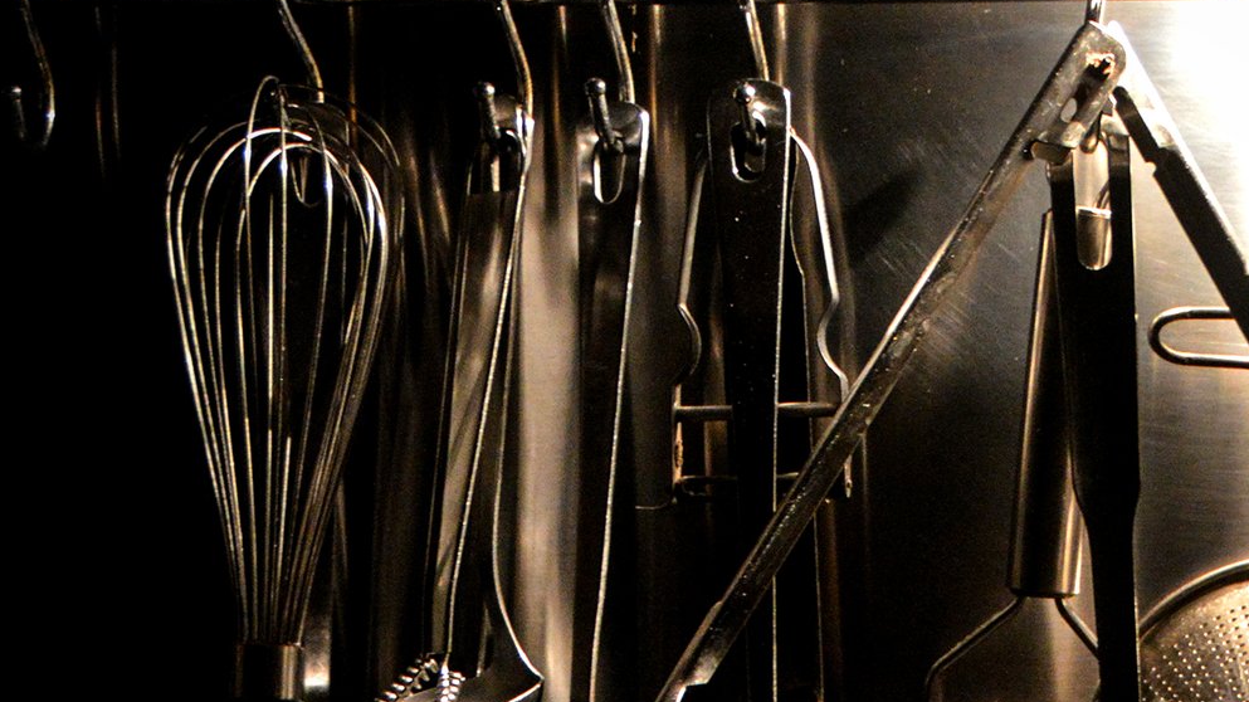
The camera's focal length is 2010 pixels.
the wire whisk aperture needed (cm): 7.8
